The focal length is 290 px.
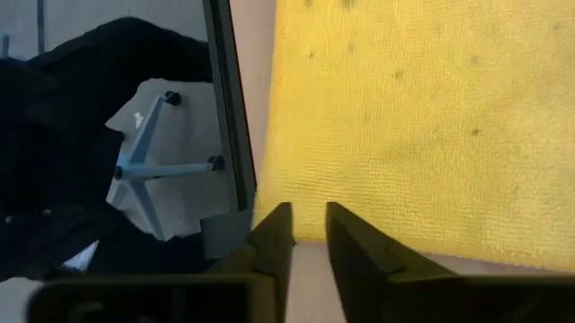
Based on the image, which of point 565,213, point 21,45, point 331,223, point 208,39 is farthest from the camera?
point 21,45

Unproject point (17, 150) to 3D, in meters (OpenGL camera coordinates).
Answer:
(-0.498, 0.023, -0.534)

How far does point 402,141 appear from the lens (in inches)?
5.49

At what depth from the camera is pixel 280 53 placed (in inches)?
6.61

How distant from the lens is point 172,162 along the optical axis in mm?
1239

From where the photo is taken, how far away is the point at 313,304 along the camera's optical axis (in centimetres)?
15.1

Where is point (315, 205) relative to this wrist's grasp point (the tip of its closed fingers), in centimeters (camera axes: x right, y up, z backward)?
(0.5, -0.4, -4.3)

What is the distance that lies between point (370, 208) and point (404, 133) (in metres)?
0.04

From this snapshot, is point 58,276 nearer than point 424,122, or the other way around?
point 424,122

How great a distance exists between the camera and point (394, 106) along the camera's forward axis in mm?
141

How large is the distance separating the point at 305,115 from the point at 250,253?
0.347ft

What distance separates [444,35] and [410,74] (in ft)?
0.07

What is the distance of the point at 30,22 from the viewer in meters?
1.76

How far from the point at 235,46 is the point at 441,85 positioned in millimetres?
122

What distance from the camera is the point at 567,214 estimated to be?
0.12m

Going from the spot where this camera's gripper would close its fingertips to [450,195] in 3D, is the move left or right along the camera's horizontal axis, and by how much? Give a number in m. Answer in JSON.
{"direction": "right", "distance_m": 0.064}

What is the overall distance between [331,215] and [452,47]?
0.331 ft

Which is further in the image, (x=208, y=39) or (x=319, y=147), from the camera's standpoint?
(x=208, y=39)

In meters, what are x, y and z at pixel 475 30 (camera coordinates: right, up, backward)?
(0.085, 0.059, -0.129)

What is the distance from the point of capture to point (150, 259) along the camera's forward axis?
62.3 cm

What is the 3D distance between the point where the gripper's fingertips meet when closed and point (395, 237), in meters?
0.05

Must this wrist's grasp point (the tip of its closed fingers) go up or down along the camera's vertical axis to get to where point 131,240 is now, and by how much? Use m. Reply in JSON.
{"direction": "down", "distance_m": 0.148}

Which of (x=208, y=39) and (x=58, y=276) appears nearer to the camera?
(x=208, y=39)

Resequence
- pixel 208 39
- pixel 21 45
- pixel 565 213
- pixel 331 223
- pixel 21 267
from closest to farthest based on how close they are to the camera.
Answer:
pixel 331 223
pixel 565 213
pixel 208 39
pixel 21 267
pixel 21 45

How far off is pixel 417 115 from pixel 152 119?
1236 mm

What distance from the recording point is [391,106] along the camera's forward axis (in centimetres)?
14.2

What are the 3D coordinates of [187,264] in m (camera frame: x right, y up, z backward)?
(-0.229, -0.234, -0.670)
